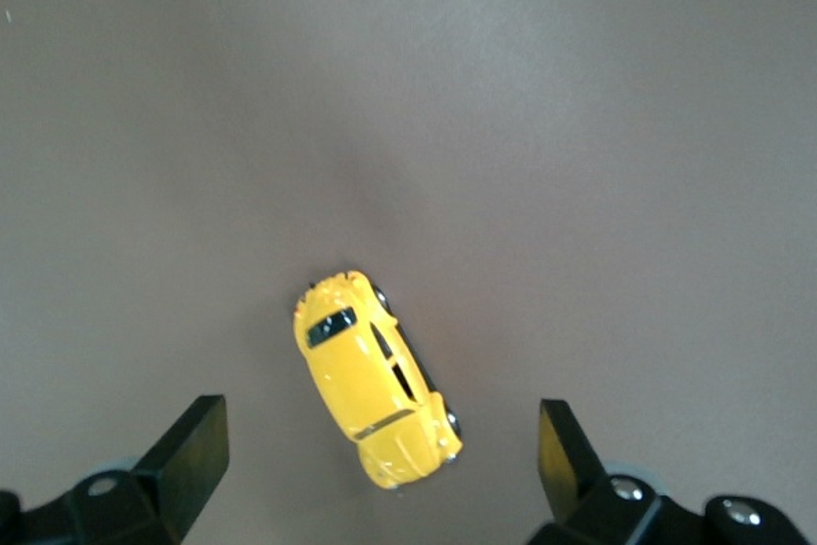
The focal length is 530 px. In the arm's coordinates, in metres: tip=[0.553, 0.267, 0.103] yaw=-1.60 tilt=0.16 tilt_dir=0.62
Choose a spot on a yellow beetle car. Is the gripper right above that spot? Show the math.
Yellow beetle car: at (381, 397)
Going straight down, the gripper lands at: (420, 335)
Error right in the image ≈ -0.014 m
Error up in the image ≈ -0.019 m
Image right, in the arm's axes = (cos(yaw), sin(yaw)) = (cos(-1.60), sin(-1.60)) = (-0.029, -1.000)
Image up, in the arm's axes = (-sin(yaw), cos(yaw)) = (1.000, -0.029)
Move = error right × image right + error up × image up = -0.014 × (-0.029, -1.000) + (-0.019) × (1.000, -0.029) = (-0.019, 0.015) m
Goal = tip + move = (0.553, 0.267) + (-0.019, 0.015) = (0.534, 0.282) m
Distance to move = √((-0.019)² + 0.015²) = 0.024 m
Lined up (within 0.02 m)? 0.024 ≥ 0.02, so no
